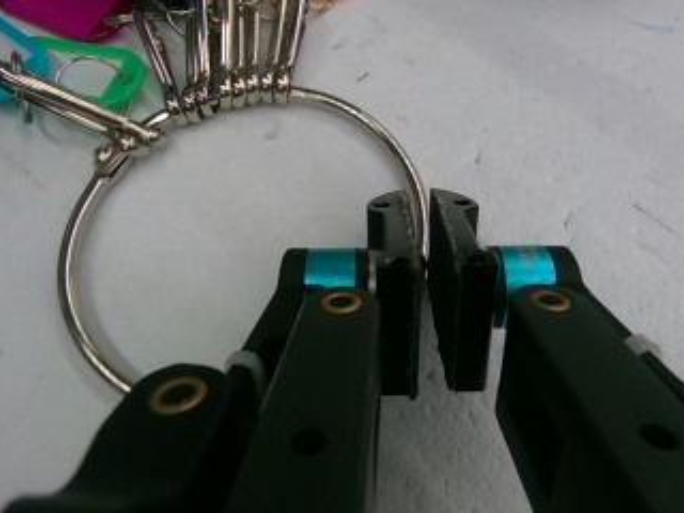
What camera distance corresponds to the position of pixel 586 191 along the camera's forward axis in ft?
0.38

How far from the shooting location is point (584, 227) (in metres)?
0.11

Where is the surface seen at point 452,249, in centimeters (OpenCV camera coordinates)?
(1.9, -0.1, 8.0)

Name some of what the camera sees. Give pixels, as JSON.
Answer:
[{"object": "key ring", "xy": [236, 219]}]

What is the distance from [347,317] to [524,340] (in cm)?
2.6

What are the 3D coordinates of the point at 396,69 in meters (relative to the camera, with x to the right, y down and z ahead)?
(0.016, -0.056, 0.137)

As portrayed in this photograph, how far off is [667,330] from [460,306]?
60mm

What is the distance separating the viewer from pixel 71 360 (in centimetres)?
10.5

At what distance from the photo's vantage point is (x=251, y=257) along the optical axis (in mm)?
113

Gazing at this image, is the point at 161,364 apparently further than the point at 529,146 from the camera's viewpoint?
No

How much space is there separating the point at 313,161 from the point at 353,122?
0.02 metres

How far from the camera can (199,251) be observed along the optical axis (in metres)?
0.12

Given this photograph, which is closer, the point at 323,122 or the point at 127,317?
the point at 127,317

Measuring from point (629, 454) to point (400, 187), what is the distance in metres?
0.09

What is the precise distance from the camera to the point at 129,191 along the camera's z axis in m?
0.12

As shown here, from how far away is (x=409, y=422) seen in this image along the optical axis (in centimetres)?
9.6

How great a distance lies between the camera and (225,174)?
12.4 cm

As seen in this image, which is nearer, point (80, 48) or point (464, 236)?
point (464, 236)
